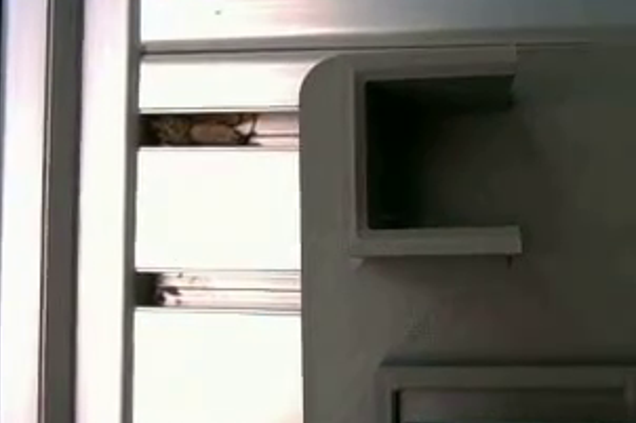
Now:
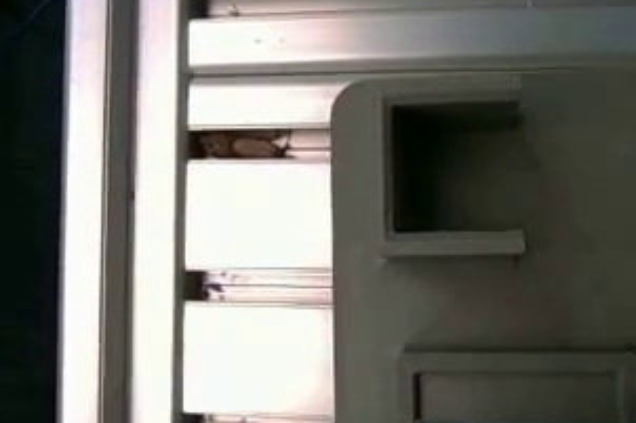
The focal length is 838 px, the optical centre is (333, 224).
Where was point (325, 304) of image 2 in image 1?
[293, 310]
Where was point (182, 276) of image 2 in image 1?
[132, 278]
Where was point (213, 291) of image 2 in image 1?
[169, 295]
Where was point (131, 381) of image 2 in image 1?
[76, 396]
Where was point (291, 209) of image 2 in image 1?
[256, 203]
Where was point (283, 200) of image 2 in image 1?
[246, 193]
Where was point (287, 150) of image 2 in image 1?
[252, 137]
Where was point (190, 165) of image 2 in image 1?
[141, 153]
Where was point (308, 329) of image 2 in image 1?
[274, 338]
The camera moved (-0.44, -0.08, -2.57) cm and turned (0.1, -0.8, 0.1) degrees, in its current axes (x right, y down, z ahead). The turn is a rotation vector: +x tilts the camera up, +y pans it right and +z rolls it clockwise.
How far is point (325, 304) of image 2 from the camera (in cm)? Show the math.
Same point in image 1: (293, 310)
Lens distortion: small
Corrected for the turn = (293, 310) rotated by (-0.1, 0.8, -0.1) degrees = (305, 311)
Parallax in x = 305 − 325 = -20 px
Pixels from centre = 305 − 333 = -28 px
Depth = (focal length × move right − pixels from centre × move ahead) / parallax = (838 × (-0.44) − (-28) × (-2.57)) / (-20) = (-368.72 − 71.96) / (-20) = -440.68 / (-20) = 22.0 cm
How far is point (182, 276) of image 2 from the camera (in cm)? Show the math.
Same point in image 1: (132, 278)
Lens distortion: small
Corrected for the turn = (132, 278) rotated by (-0.1, 0.8, -0.1) degrees = (144, 280)
Parallax in x = 144 − 182 = -38 px
Pixels from centre = 144 − 333 = -189 px
Depth = (focal length × move right − pixels from centre × move ahead) / parallax = (838 × (-0.44) − (-189) × (-2.57)) / (-38) = (-368.72 − 485.73) / (-38) = -854.45 / (-38) = 22.5 cm
